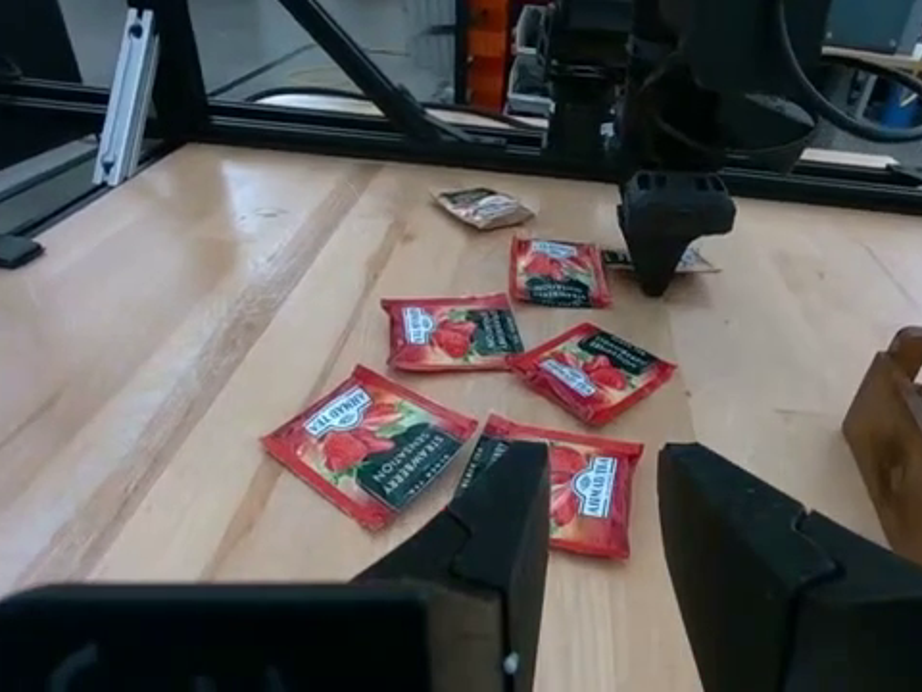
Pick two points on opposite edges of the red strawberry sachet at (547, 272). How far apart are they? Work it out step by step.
Actual span ≈ 6.3 cm
Edge pixels: (511, 272), (604, 272)
Span in the image = 604 − 511 = 93 px
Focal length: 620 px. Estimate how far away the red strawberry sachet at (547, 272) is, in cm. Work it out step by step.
Distance = focal length × actual span / span in the image = 620 × 6.3 / 93 = 42.0 cm
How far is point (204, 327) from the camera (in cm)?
34.2
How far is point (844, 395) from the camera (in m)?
0.343
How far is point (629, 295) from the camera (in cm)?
41.1
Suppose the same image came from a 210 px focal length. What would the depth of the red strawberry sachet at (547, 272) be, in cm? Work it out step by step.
Distance = focal length × actual span / span in the image = 210 × 6.3 / 93 = 14.2 cm
